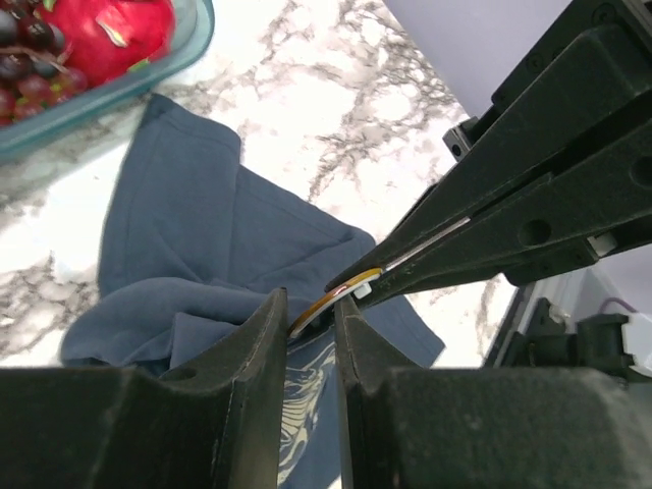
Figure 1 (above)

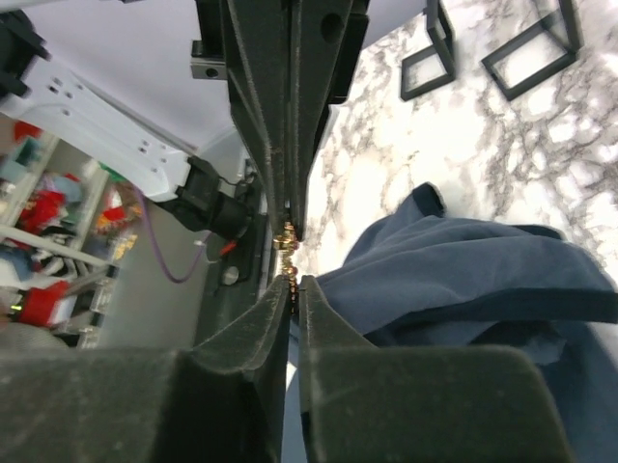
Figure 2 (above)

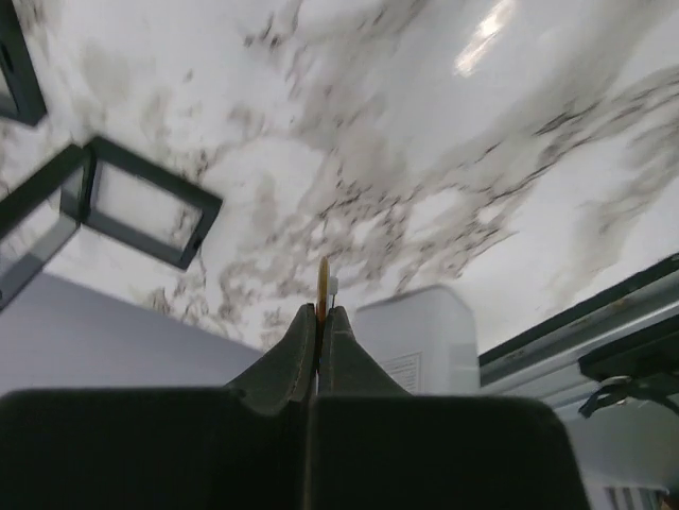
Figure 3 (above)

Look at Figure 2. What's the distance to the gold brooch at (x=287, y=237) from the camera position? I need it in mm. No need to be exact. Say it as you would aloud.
one hundred fifty-three millimetres
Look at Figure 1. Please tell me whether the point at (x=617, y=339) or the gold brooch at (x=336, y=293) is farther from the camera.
the point at (x=617, y=339)
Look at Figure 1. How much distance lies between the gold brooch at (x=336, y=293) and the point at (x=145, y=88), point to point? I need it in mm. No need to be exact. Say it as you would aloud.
two hundred sixty-five millimetres
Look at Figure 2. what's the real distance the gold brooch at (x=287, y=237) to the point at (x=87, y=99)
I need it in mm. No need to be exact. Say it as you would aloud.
three hundred sixty-eight millimetres
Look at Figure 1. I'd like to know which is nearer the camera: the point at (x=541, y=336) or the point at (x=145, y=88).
the point at (x=145, y=88)
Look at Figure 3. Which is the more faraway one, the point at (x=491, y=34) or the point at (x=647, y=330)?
the point at (x=647, y=330)
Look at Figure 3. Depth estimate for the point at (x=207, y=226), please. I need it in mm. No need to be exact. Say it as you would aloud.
two hundred thirty-one millimetres
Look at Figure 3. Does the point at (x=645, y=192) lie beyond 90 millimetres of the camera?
yes
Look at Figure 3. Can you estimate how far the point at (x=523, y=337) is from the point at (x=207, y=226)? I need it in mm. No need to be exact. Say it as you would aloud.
two hundred sixteen millimetres
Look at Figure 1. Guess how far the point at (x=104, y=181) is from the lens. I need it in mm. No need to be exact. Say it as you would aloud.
three hundred forty-four millimetres
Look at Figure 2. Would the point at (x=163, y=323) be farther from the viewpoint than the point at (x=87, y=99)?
yes
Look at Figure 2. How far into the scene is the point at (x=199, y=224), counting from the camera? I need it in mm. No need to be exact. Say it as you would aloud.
five hundred forty-two millimetres
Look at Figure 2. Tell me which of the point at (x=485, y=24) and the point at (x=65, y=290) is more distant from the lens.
the point at (x=65, y=290)
